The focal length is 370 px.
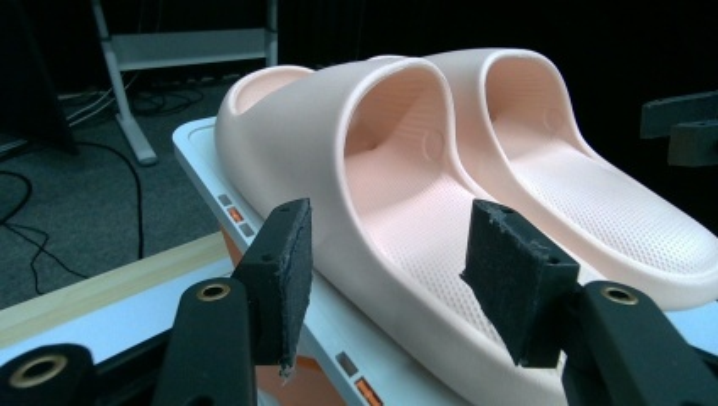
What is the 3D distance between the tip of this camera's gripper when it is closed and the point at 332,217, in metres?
0.041

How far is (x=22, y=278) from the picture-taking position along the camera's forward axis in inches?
41.73

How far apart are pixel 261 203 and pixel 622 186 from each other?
0.647 ft

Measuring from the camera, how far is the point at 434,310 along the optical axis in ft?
0.421

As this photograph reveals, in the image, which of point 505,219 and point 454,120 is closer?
point 505,219

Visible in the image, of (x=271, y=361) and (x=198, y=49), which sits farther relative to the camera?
(x=198, y=49)

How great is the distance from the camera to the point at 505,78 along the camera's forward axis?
0.768 ft

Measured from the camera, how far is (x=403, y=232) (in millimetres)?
156

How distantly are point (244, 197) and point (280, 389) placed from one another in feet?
0.390

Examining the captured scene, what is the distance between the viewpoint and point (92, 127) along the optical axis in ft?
5.423

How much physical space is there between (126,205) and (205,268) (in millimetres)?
1194

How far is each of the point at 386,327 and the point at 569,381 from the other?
0.264 feet

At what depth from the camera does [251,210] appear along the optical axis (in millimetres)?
192

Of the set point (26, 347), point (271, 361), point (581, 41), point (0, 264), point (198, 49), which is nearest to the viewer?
point (271, 361)

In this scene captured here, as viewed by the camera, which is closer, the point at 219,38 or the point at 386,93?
the point at 386,93

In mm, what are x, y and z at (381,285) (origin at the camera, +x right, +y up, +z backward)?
(9, -31, -139)

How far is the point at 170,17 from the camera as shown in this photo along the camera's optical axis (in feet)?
5.671

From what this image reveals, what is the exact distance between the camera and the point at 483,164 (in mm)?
202

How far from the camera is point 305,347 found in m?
0.156

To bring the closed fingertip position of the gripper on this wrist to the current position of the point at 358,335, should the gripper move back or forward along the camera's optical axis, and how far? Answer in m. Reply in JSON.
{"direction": "forward", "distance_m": 0.035}

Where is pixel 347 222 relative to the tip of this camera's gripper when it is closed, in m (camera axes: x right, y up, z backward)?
(-0.014, 0.000, -0.031)

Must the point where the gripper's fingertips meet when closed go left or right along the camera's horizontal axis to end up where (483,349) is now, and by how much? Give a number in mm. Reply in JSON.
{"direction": "right", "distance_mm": 31}

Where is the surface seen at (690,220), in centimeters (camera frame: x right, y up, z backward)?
(16.6, -0.9, -18.3)

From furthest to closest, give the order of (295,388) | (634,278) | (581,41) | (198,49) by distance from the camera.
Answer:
(198,49) → (581,41) → (295,388) → (634,278)

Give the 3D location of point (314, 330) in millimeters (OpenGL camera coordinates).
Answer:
(-18, -51, -146)

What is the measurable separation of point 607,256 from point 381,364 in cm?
11.5

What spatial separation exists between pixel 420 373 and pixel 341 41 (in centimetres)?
240.4
